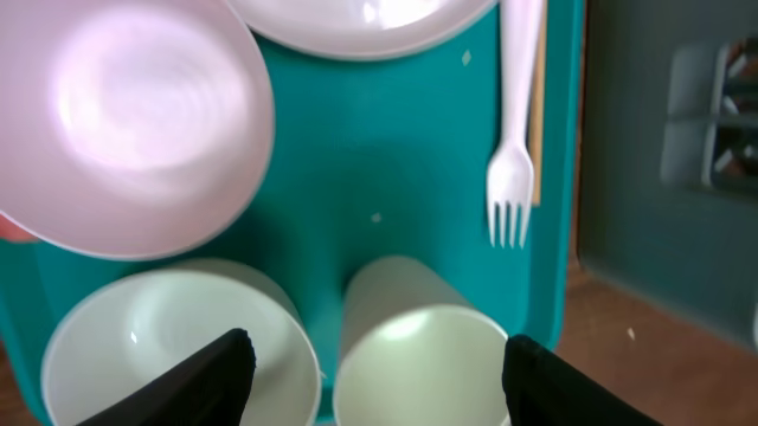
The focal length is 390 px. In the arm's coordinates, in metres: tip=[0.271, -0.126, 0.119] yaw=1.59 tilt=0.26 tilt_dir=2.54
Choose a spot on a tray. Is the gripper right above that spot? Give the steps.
Tray: pixel (372, 193)
Spot straight below the gripper: (344, 221)
Gap right in the picture ~ 0.015 m
Gap up in the picture ~ 0.016 m
Picture right, in the arm's axes = (cos(yaw), sin(yaw)) = (cos(1.59), sin(1.59)) = (-0.019, 1.000)
Picture up, in the arm's axes = (-sin(yaw), cos(yaw)) = (-1.000, -0.019)
Move = gap right * picture right + gap up * picture up = 0.015 * (-0.019, 1.000) + 0.016 * (-1.000, -0.019) = (-0.016, 0.015) m
Goal = tip + move = (0.271, -0.126) + (-0.016, 0.015) = (0.255, -0.111) m
Length of the move = sqrt((-0.016)**2 + 0.015**2) = 0.022 m
Lined up (within 0.02 m)? 0.022 >= 0.02, so no
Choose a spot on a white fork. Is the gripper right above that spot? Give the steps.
White fork: pixel (512, 169)
Spot straight below the gripper: (344, 221)
Gap right in the picture ~ 0.093 m
Gap up in the picture ~ 0.029 m
Picture right, in the arm's axes = (cos(yaw), sin(yaw)) = (cos(1.59), sin(1.59)) = (-0.019, 1.000)
Picture up, in the arm's axes = (-sin(yaw), cos(yaw)) = (-1.000, -0.019)
Move = gap right * picture right + gap up * picture up = 0.093 * (-0.019, 1.000) + 0.029 * (-1.000, -0.019) = (-0.031, 0.092) m
Goal = tip + move = (0.271, -0.126) + (-0.031, 0.092) = (0.240, -0.034) m
Length of the move = sqrt((-0.031)**2 + 0.092**2) = 0.097 m
Lined up (within 0.02 m)? 0.097 >= 0.02, so no
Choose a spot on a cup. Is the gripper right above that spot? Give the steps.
Cup: pixel (419, 373)
Spot straight below the gripper: (344, 221)
Gap right in the picture ~ 0.036 m
Gap up in the picture ~ -0.074 m
Picture right, in the arm's axes = (cos(yaw), sin(yaw)) = (cos(1.59), sin(1.59)) = (-0.019, 1.000)
Picture up, in the arm's axes = (-sin(yaw), cos(yaw)) = (-1.000, -0.019)
Move = gap right * picture right + gap up * picture up = 0.036 * (-0.019, 1.000) + (-0.074) * (-1.000, -0.019) = (0.073, 0.037) m
Goal = tip + move = (0.271, -0.126) + (0.073, 0.037) = (0.344, -0.089) m
Length of the move = sqrt(0.073**2 + 0.037**2) = 0.082 m
Lined up (within 0.02 m)? 0.082 >= 0.02, so no
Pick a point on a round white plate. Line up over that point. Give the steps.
Round white plate: pixel (361, 30)
Spot straight below the gripper: (344, 221)
Gap right in the picture ~ 0.009 m
Gap up in the picture ~ 0.098 m
Picture right, in the arm's axes = (cos(yaw), sin(yaw)) = (cos(1.59), sin(1.59)) = (-0.019, 1.000)
Picture up, in the arm's axes = (-sin(yaw), cos(yaw)) = (-1.000, -0.019)
Move = gap right * picture right + gap up * picture up = 0.009 * (-0.019, 1.000) + 0.098 * (-1.000, -0.019) = (-0.098, 0.007) m
Goal = tip + move = (0.271, -0.126) + (-0.098, 0.007) = (0.173, -0.119) m
Length of the move = sqrt((-0.098)**2 + 0.007**2) = 0.098 m
Lined up to begin with (within 0.02 m)? 0.098 >= 0.02, so no
